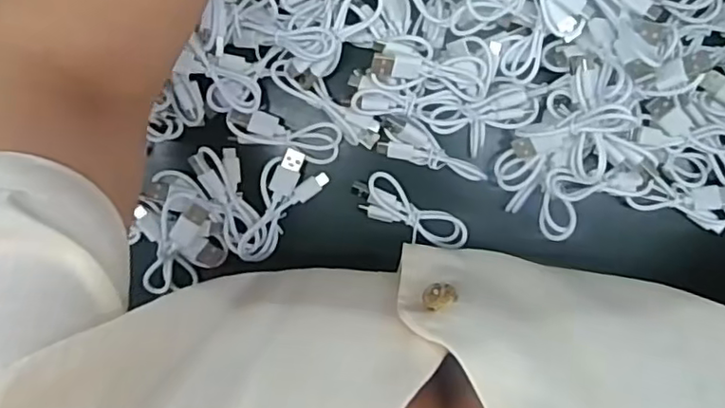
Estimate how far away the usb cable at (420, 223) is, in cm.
37.3
